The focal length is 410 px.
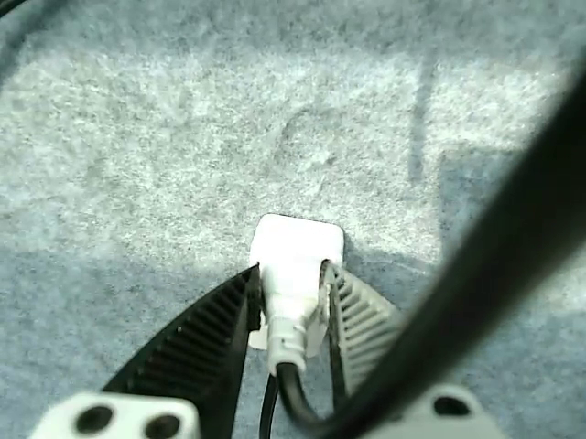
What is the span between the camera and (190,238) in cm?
19.9

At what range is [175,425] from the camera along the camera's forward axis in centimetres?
7.2

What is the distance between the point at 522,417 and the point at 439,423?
15.2 centimetres

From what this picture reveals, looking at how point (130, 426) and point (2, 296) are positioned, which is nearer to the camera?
point (130, 426)

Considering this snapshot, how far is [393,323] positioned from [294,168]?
9.6cm

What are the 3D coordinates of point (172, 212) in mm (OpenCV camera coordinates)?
(-57, -4, 196)

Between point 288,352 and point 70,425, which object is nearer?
point 70,425

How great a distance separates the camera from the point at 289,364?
0.353ft

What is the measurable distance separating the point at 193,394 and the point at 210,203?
0.120 meters

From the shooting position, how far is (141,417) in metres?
0.069

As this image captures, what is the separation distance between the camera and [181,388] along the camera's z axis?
82mm

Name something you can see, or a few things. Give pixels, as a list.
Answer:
- grey carpet [138,138]
- white plug [295,249]

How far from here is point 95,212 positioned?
0.656ft

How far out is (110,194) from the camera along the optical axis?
7.71 inches

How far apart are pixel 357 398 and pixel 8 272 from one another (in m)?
0.218

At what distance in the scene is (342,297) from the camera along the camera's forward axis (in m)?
0.112

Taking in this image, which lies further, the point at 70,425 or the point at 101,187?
the point at 101,187

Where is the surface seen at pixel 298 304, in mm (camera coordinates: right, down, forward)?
(2, 26, 128)
